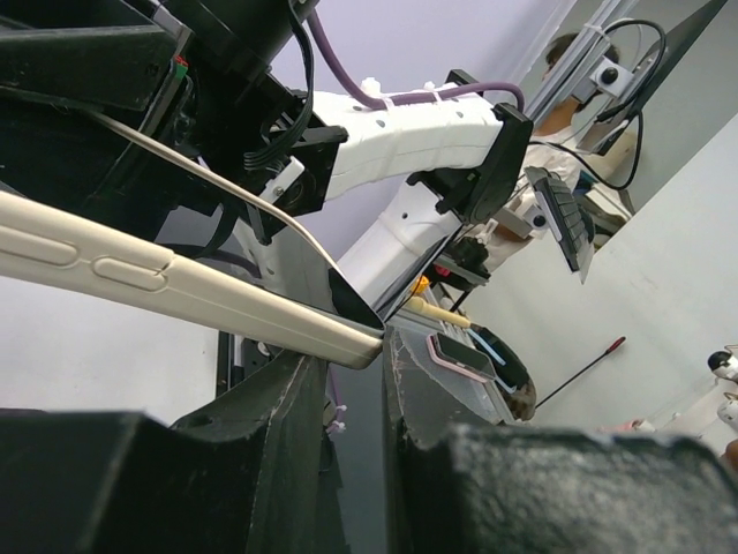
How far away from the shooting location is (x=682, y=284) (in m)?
2.041

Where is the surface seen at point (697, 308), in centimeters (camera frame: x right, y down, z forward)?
(144.6, 11.6, 196.1)

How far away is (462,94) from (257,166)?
0.213 m

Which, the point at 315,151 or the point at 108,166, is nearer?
the point at 108,166

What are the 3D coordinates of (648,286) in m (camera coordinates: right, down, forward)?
(1.349, 0.023, 2.149)

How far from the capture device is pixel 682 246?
2.086 meters

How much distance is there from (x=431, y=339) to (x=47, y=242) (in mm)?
902

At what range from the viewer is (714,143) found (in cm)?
211.7

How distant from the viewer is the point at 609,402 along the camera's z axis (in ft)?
6.981

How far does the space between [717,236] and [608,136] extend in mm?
1882

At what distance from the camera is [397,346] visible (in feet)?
0.389

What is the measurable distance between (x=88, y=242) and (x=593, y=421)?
2472 mm

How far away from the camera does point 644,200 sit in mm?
2337

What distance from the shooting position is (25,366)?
441mm

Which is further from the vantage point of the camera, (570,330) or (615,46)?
(570,330)

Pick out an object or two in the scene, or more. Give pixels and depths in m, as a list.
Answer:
- cream phone case [138,275]: 0.072 m

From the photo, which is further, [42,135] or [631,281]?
[631,281]

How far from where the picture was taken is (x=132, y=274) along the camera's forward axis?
0.232 ft
